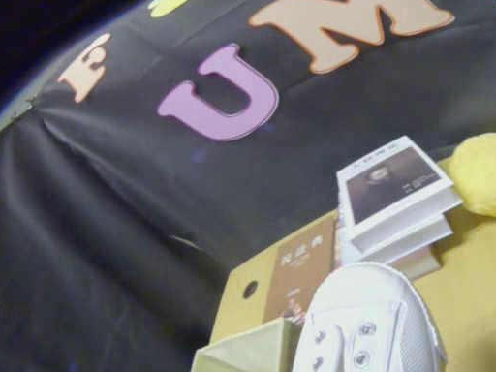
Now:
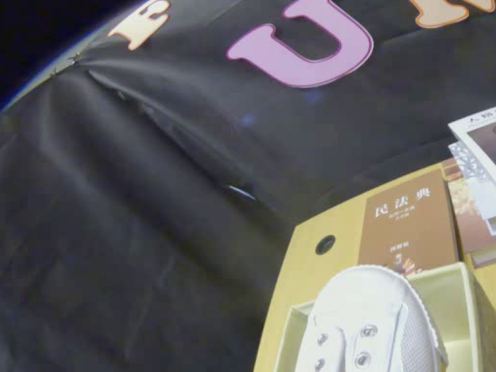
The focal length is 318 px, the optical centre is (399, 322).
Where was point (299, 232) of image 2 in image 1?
[233, 276]
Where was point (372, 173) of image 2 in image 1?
[290, 218]
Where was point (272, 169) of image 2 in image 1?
[206, 219]
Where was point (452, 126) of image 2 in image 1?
[339, 174]
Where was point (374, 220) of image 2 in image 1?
[280, 268]
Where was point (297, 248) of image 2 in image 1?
[230, 292]
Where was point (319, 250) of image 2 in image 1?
[245, 295]
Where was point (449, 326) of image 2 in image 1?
hidden
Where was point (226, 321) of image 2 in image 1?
[176, 358]
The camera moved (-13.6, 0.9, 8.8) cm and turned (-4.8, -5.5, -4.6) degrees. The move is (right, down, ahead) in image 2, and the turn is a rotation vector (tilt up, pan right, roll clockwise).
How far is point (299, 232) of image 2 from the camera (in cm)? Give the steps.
Match in image 1: (233, 276)
Lens distortion: too large to triangulate
Depth ≈ 77.2 cm
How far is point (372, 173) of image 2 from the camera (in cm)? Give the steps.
Match in image 1: (290, 218)
Lens distortion: too large to triangulate
Depth ≈ 77.1 cm
